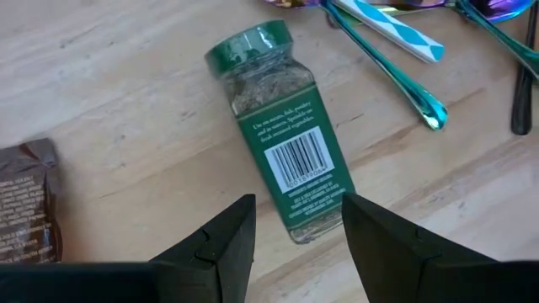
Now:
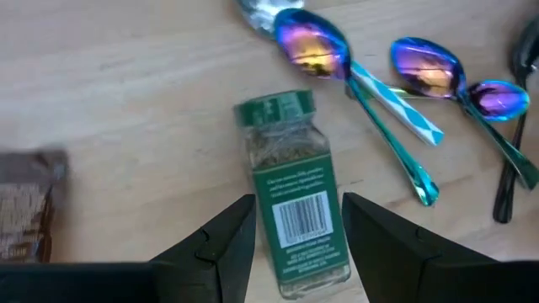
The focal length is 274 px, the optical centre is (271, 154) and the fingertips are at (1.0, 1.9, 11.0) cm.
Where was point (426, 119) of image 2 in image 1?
[421, 33]
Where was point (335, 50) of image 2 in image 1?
out of view
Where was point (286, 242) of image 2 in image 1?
[286, 186]
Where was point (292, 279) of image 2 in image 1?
[301, 223]
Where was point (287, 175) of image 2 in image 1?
[274, 116]
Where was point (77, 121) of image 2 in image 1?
[53, 107]
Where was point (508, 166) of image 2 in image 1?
[523, 71]
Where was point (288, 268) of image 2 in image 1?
[294, 212]
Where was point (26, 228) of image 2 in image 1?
[31, 218]
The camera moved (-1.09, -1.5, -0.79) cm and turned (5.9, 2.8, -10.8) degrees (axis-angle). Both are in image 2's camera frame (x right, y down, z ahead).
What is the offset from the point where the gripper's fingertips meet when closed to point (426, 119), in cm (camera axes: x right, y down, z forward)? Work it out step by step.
In image 1: (421, 33)
Lens distortion: small
Without the rotation = (421, 33) rotated by (-5.9, -2.8, 10.8) degrees = (416, 95)
Parallax in y = 95 − 119 = -24 px
Pixels from centre = 95 − 154 = -59 px
Depth = (focal length × move down − pixels from centre × move ahead) / parallax = (274 × (-1.5) − (-59) × (-0.79)) / (-24) = (-411 − 46.61) / (-24) = -457.61 / (-24) = 19.1 cm
Right of the camera = (x − centre x) × depth / focal length = (426 − 271) × 19.1 / 274 = 10.8 cm
Down from the camera = (y − centre y) × depth / focal length = (119 − 154) × 19.1 / 274 = -2.4 cm
From the fingertips = (right, down, depth) − fingertips = (10.8, -2.4, 19.1) − (1.0, 1.9, 11.0) = (9.8, -4.3, 8.1) cm
Between the fingers? no
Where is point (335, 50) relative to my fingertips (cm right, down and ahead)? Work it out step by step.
In image 1: out of view, so can't triangulate
Depth ≈ 15.8 cm
Right of the camera = (x − centre x) × depth / focal length = (335 − 271) × 15.8 / 274 = 3.7 cm
Down from the camera = (y − centre y) × depth / focal length = (50 − 154) × 15.8 / 274 = -6.0 cm
From the fingertips = (right, down, depth) − fingertips = (3.7, -6.0, 15.8) − (1.0, 1.9, 11.0) = (2.7, -7.9, 4.8) cm
Between the fingers? no
